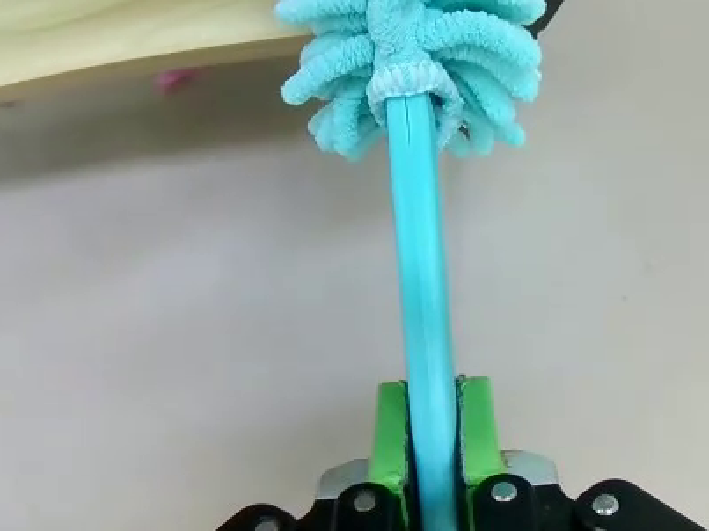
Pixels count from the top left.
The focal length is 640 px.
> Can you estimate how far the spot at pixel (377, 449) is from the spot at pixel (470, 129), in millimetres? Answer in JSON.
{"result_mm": 76}
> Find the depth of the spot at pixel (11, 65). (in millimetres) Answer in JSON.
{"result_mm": 205}
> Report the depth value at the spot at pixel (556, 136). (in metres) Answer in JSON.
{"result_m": 0.381}
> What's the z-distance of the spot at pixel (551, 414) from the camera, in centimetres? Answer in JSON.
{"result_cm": 36.3}
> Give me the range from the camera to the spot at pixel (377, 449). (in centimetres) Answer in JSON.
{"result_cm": 12.2}
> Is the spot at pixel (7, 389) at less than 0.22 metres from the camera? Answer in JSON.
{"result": false}
